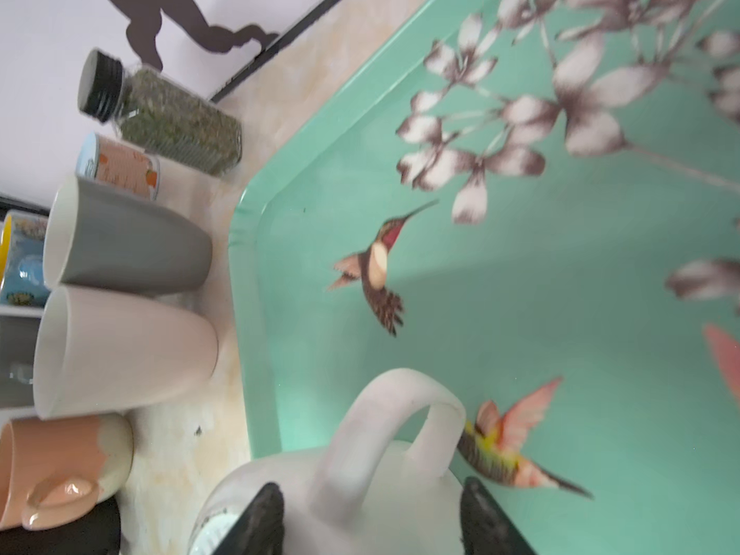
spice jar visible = YES
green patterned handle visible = NO
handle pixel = (391, 424)
